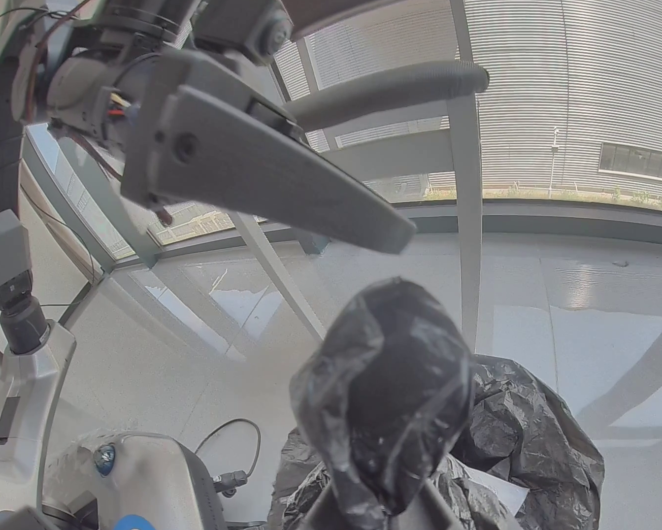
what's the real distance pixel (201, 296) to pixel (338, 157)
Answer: Roughly 92.2cm.
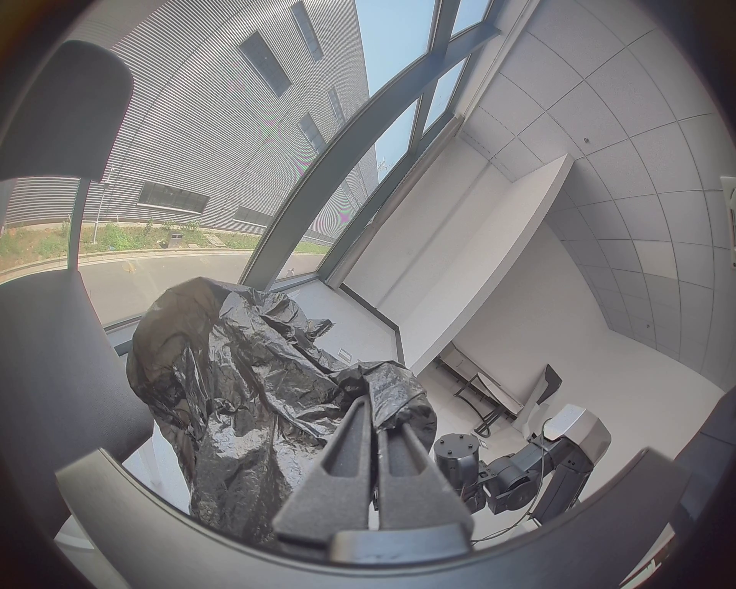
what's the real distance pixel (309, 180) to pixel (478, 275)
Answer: Roughly 166.8cm.
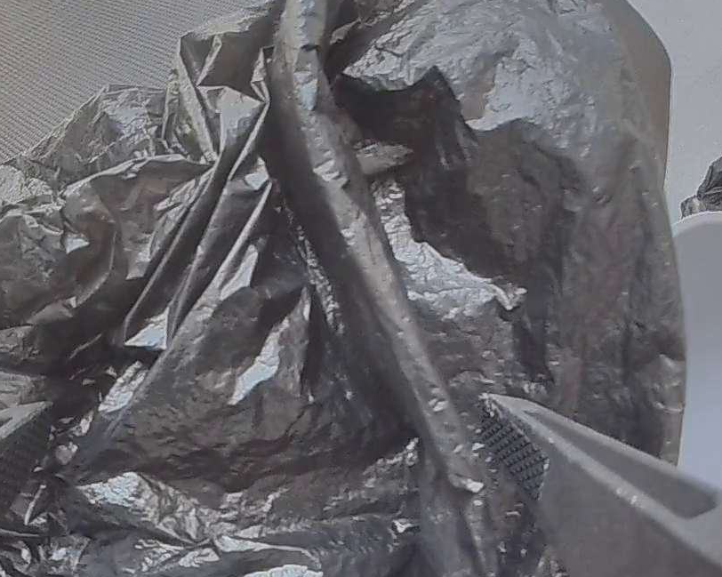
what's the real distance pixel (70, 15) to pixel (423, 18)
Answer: Roughly 14.8cm.
